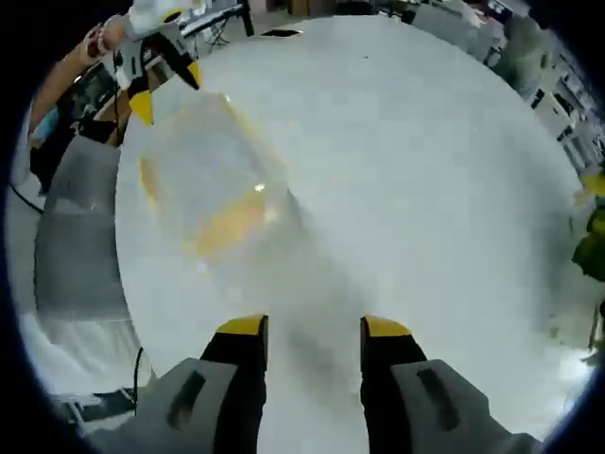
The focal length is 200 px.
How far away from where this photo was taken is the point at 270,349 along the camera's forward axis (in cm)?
15.8

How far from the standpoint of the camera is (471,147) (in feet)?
0.676

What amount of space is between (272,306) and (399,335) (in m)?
0.121

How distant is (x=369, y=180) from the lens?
200 mm

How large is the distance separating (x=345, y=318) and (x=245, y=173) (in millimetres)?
186

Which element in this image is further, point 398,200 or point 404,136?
point 404,136

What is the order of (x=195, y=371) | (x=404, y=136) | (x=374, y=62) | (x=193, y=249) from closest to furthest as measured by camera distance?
(x=195, y=371)
(x=193, y=249)
(x=404, y=136)
(x=374, y=62)

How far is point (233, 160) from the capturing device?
227 millimetres

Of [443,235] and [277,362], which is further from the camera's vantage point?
[443,235]

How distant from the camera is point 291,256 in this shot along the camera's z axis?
183 mm

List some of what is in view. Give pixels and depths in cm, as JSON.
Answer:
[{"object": "table", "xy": [425, 170], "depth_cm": 19.8}, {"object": "container", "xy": [203, 180], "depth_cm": 22.3}]

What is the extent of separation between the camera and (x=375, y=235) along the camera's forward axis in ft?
0.596

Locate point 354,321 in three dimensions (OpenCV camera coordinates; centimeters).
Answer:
(3.9, 8.0, 16.0)

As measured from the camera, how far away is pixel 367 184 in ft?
0.651

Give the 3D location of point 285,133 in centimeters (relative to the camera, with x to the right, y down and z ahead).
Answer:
(-3.0, -12.1, 23.1)

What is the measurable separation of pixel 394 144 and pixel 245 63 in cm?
40.2

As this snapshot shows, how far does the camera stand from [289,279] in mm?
177

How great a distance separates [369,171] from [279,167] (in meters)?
0.099
